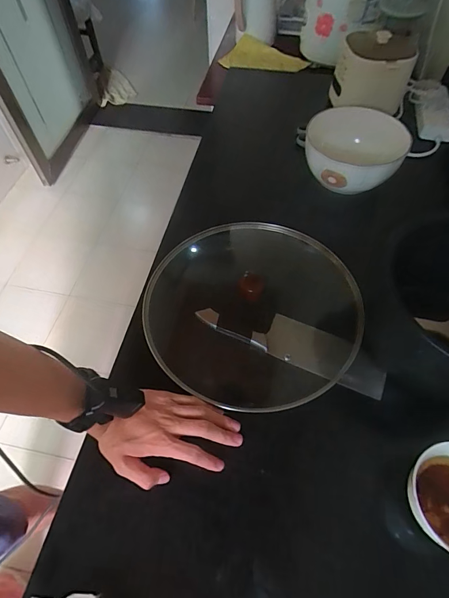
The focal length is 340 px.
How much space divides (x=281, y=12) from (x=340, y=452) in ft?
4.46

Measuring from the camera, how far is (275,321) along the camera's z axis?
0.51m

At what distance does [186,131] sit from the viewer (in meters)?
1.85

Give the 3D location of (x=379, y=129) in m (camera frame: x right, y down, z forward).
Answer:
(0.288, -0.315, 0.638)

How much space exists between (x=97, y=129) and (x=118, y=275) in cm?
86.8

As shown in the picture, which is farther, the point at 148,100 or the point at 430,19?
the point at 148,100

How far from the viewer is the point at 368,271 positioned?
0.54 metres

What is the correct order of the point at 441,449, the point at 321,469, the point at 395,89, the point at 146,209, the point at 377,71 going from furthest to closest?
1. the point at 146,209
2. the point at 395,89
3. the point at 377,71
4. the point at 321,469
5. the point at 441,449

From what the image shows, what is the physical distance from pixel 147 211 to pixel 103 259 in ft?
1.34

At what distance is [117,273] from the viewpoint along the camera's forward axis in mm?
1727

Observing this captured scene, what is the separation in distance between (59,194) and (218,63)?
1.05 meters

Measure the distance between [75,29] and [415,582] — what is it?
8.094ft

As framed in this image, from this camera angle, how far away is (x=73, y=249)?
5.712 feet

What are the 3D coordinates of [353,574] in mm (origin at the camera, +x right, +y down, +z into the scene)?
(142, 302, 377)

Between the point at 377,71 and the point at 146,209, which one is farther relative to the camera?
the point at 146,209

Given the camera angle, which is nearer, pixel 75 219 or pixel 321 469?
pixel 321 469

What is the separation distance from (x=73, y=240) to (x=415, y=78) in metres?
1.55

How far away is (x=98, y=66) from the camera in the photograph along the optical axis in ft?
7.30

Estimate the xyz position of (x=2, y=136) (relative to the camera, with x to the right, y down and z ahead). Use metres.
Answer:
(-1.039, -0.762, 1.610)

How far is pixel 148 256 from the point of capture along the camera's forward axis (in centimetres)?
164.1

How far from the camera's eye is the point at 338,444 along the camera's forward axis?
0.45 meters

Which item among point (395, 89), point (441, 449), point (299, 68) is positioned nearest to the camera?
point (441, 449)

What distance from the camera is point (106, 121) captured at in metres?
1.99
